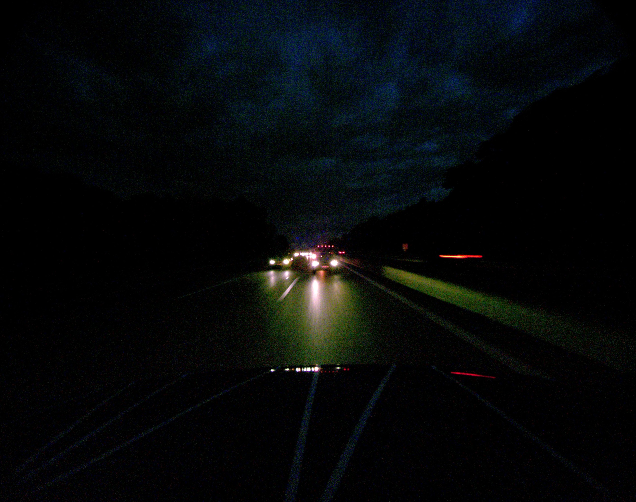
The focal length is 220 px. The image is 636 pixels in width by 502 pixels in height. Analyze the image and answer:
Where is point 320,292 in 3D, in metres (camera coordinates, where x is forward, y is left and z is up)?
(8.86, -0.05, -1.56)

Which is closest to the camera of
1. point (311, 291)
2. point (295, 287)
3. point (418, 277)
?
point (418, 277)

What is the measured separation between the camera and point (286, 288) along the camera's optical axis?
1036 centimetres

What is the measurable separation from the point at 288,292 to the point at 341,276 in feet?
18.7

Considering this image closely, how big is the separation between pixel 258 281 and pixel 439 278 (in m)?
9.45

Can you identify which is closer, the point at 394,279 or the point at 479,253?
the point at 394,279

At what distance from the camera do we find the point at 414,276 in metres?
8.50

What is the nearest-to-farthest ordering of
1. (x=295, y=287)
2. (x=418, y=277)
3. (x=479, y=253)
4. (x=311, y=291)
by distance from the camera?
(x=418, y=277), (x=311, y=291), (x=295, y=287), (x=479, y=253)

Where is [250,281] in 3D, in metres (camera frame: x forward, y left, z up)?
(13.24, 4.10, -1.64)

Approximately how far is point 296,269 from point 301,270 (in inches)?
84.8

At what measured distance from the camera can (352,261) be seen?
970 inches

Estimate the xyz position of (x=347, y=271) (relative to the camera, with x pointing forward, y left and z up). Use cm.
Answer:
(1751, -223, -138)

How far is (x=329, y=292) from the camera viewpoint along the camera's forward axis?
8994mm

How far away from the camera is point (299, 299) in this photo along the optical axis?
7.76 meters

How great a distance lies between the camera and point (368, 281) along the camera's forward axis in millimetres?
11482

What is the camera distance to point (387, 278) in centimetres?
1148

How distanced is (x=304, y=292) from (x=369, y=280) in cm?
447

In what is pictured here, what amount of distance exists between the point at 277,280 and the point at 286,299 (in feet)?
18.5

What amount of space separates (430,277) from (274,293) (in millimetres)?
5778

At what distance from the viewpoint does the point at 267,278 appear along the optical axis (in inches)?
571

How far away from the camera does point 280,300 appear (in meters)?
7.73
